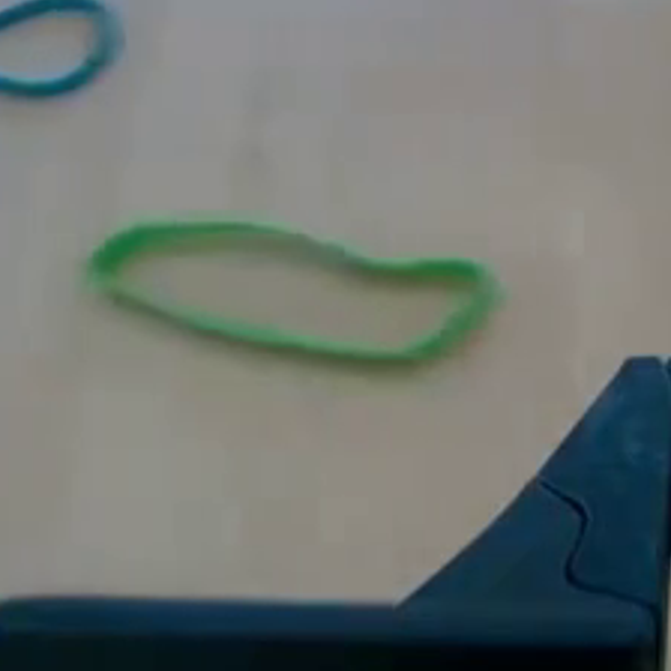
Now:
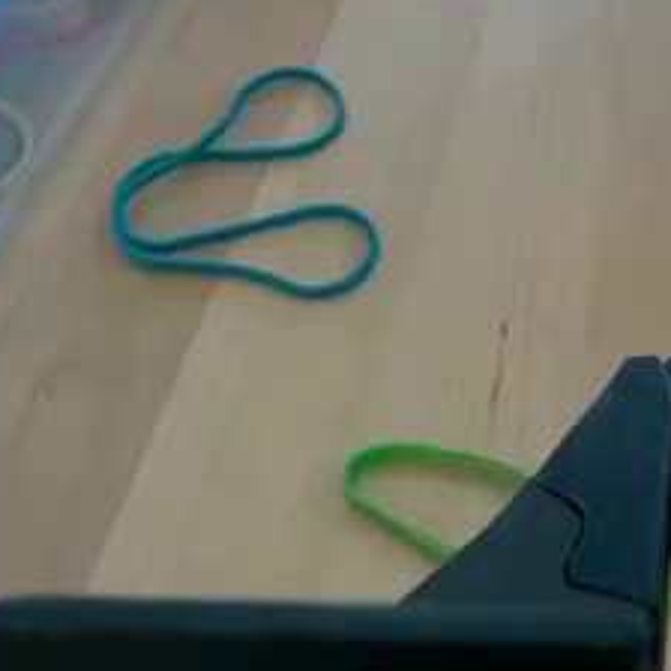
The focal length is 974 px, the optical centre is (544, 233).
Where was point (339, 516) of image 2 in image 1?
[95, 306]
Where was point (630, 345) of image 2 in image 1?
[395, 87]
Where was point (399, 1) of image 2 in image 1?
out of view
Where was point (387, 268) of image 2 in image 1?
[126, 52]
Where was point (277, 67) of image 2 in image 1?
out of view
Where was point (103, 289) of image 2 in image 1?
out of view
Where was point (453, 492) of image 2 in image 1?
[215, 265]
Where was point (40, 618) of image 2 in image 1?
on the gripper
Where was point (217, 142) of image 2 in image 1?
out of view
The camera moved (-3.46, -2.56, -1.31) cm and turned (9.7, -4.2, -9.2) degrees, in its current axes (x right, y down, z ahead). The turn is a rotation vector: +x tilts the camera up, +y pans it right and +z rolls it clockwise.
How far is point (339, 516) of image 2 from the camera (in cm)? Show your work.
Same point in image 1: (95, 306)
Lens distortion: small
Without the rotation = (95, 306) rotated by (-9.7, 4.2, 9.2) degrees = (152, 403)
Parallax in x = 152 - 339 = -187 px
Pixels from centre = 152 - 544 = -392 px
Depth = (focal length * move right - pixels from centre * move ahead) / parallax = (974 * (-3.46) - (-392) * (-1.31)) / (-187) = (-3370.04 - 513.52) / (-187) = -3883.56 / (-187) = 20.8 cm
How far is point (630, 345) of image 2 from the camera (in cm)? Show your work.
Same point in image 1: (395, 87)
Lens distortion: small
Without the rotation = (395, 87) rotated by (-9.7, 4.2, 9.2) degrees = (480, 237)
Parallax in x = 480 - 630 = -150 px
Pixels from centre = 480 - 544 = -64 px
Depth = (focal length * move right - pixels from centre * move ahead) / parallax = (974 * (-3.46) - (-64) * (-1.31)) / (-150) = (-3370.04 - 83.84) / (-150) = -3453.88 / (-150) = 23.0 cm
